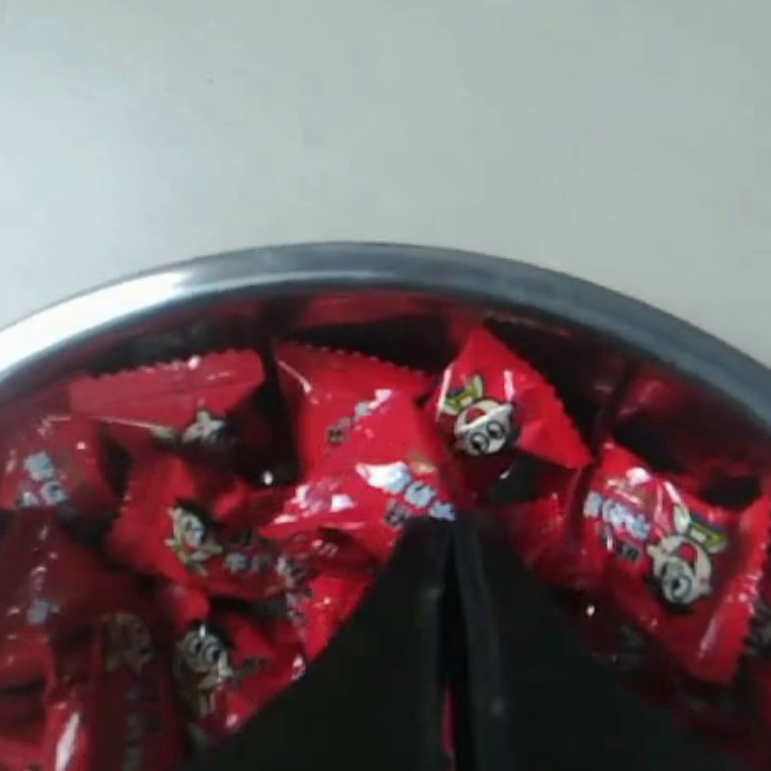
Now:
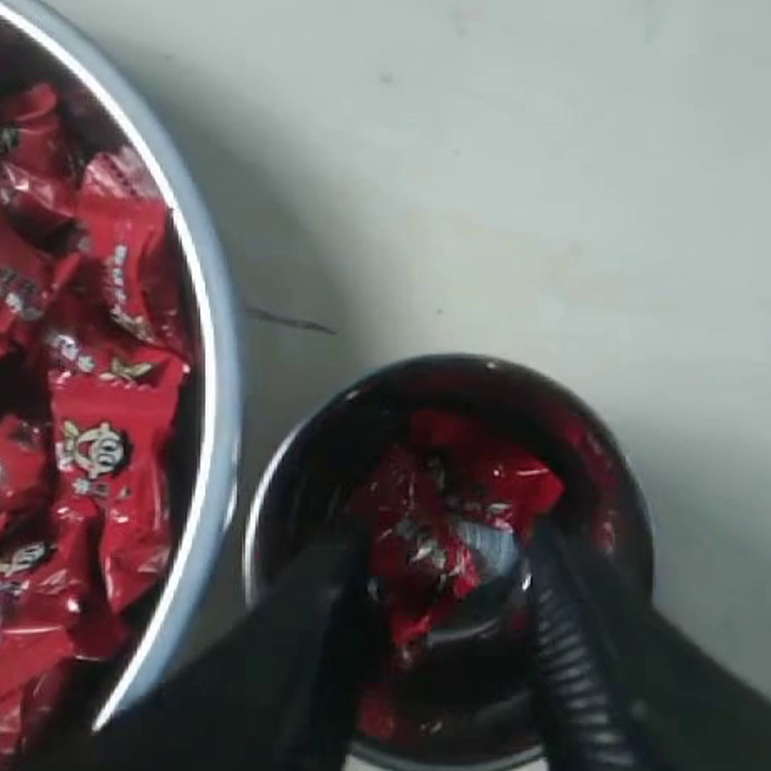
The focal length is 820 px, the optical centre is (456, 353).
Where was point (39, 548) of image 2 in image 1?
out of view
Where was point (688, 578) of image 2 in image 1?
out of view
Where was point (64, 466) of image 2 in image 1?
out of view
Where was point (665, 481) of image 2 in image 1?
out of view
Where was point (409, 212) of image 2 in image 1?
out of view
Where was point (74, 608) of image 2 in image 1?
out of view
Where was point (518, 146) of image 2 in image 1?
out of view
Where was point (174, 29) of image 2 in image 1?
out of view
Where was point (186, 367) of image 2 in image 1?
out of view
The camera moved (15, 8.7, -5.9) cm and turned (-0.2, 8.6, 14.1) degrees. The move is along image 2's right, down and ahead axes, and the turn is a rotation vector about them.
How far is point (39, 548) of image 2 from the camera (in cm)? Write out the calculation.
Match in image 1: out of view, so can't triangulate
Depth ≈ 18.6 cm
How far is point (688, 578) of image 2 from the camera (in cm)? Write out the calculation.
Match in image 1: out of view, so can't triangulate
Depth ≈ 21.0 cm
